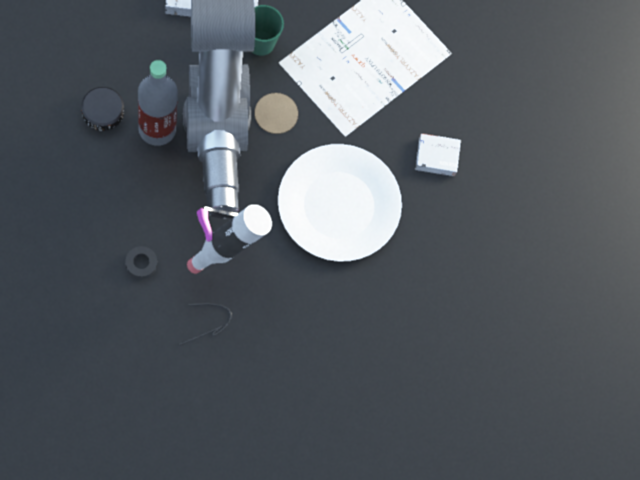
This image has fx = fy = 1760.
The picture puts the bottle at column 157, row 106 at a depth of 3.4 m.
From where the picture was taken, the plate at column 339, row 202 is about 3.6 m away.
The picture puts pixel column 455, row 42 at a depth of 3.7 m.
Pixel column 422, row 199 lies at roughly 3.6 m from the camera.
